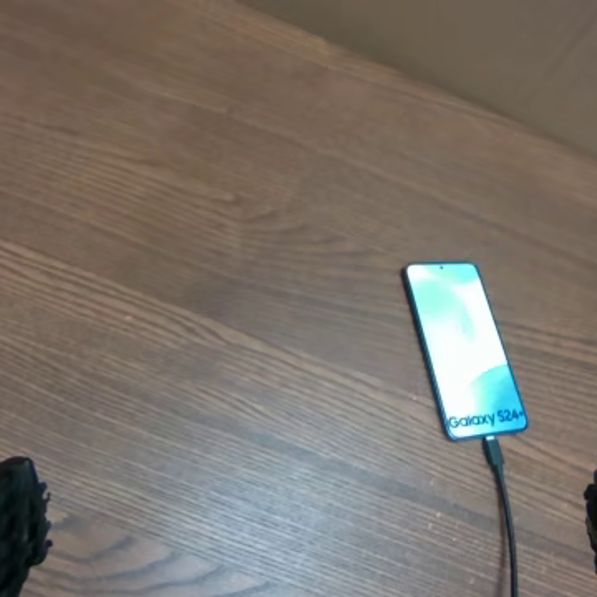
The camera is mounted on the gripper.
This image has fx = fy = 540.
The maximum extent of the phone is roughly 15 centimeters.
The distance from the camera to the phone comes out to 45 centimeters.
